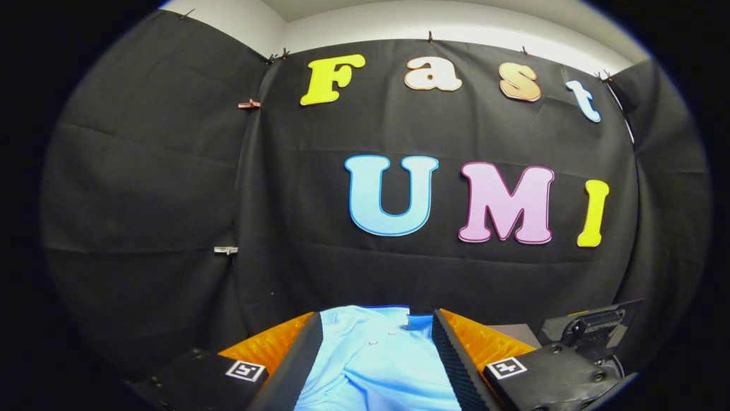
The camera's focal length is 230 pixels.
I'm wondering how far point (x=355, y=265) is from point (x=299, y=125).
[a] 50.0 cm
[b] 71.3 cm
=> [b]
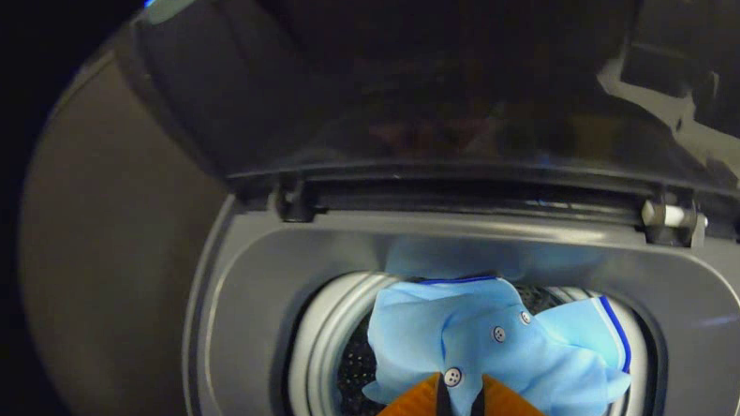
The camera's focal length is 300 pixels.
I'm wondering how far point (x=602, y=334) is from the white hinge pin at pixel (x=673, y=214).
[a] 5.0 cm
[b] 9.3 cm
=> [b]
